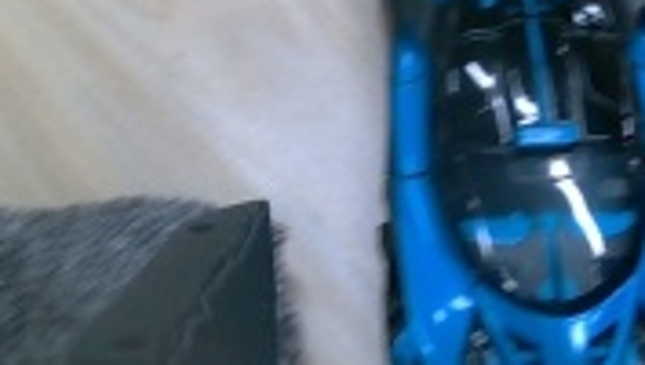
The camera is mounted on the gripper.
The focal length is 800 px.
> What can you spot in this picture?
I can see a blue and black toy car, a dark gripper part with something grey and fuzzy beside it, and a pale surface.
> distance camera the blue toy car at (548, 191)
A rough figure will do.
About 15 cm.
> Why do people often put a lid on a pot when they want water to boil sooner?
A lid traps heat and steam, so the water warms up faster.
> So is point (337, 180) further from the camera than 30 cm, would you say? (yes/no)
No.
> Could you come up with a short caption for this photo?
A shiny toy car rests on a pale surface near a robot's dark gripper.
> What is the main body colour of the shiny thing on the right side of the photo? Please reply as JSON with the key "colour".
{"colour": "blue"}
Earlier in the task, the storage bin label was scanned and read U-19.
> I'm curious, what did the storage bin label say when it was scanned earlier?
The storage bin label read U-19.
